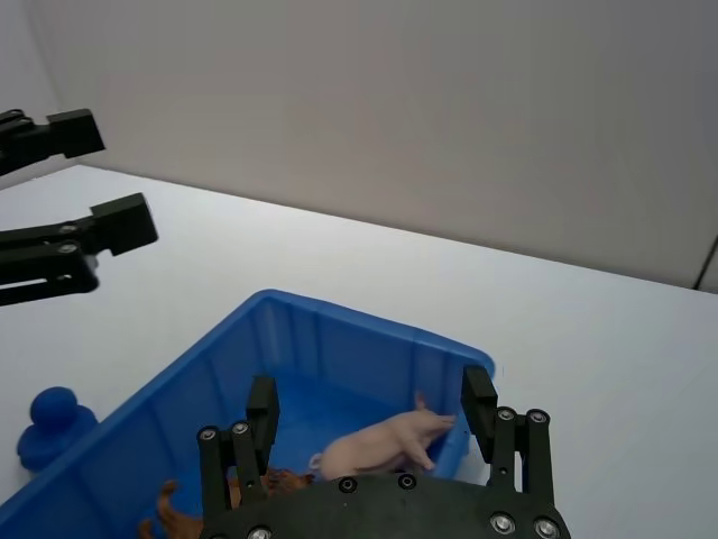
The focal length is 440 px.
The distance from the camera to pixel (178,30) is fifty-seven centimetres.
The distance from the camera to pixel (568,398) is thirty-three centimetres.
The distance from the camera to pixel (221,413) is thirty-one centimetres.
